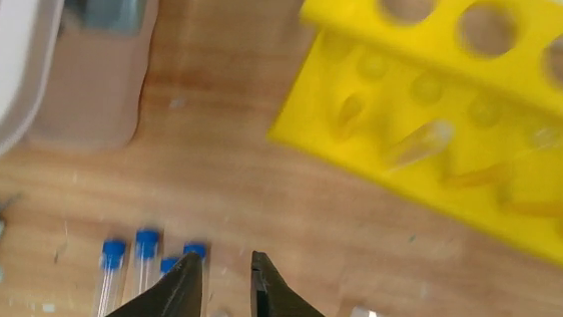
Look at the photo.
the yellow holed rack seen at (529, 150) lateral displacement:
15.5 cm right
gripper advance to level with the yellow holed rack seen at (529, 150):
8.6 cm
